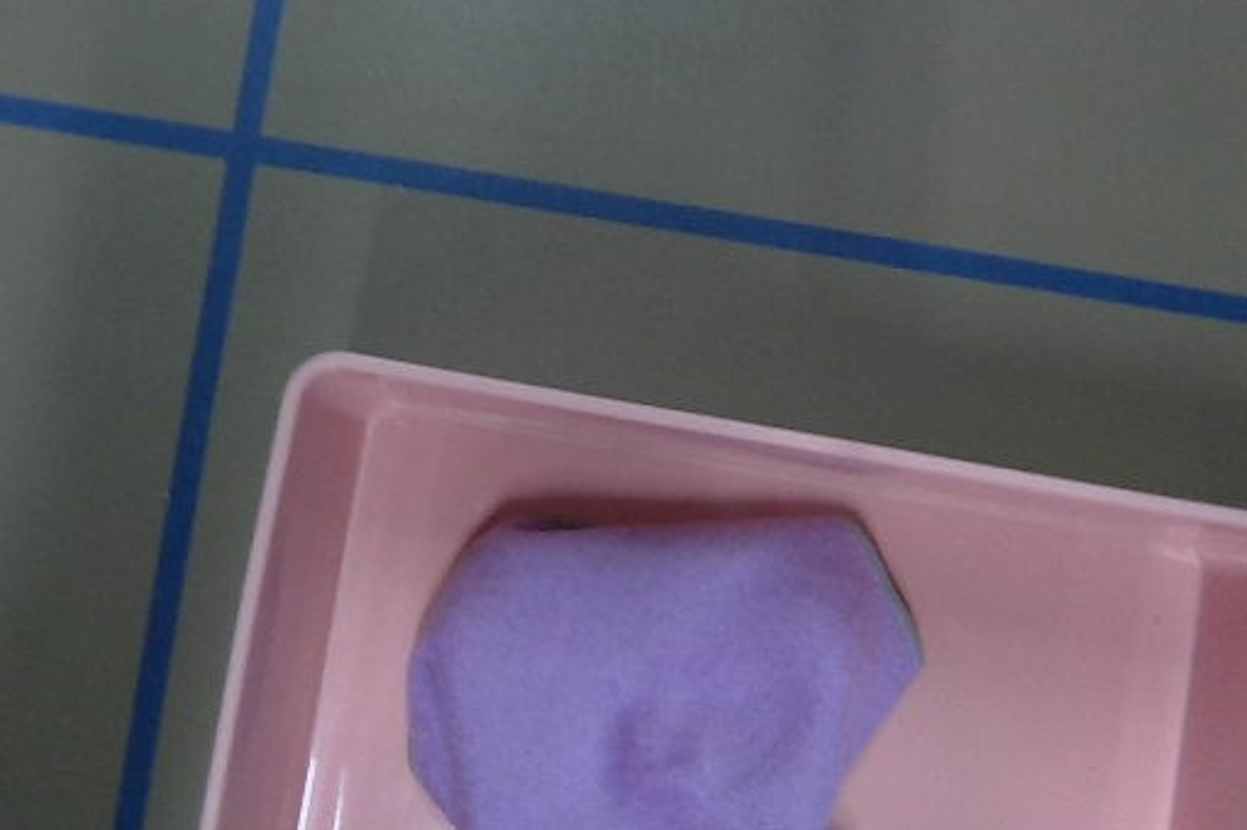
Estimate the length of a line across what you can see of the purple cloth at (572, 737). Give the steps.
Physical size ≈ 15.3 cm
Edges: (408, 737), (872, 737)
Size in the image = 872 - 408 = 464 px
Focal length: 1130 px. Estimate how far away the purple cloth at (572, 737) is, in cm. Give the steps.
Distance = focal length · physical size / size in the image = 1130 · 15.3 / 464 = 37.3 cm
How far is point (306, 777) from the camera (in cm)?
38.3
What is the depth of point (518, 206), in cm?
40.2
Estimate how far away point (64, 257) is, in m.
0.40
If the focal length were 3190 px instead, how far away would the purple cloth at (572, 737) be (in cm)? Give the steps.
Distance = focal length · physical size / size in the image = 3190 · 15.3 / 464 = 105.2 cm
